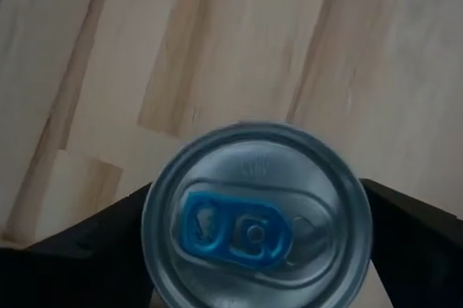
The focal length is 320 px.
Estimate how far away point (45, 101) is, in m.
0.21
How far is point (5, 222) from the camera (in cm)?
21.2
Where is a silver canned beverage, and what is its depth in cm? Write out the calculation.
Pixel: (256, 229)
Edge pixels: (143, 218), (370, 218)
Span in pixels = 370 - 143 = 227 px
Physical span ~ 5.7 cm
Depth = focal length * physical span / span in pixels = 320 * 5.7 / 227 = 8.0 cm
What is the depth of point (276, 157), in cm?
8.1
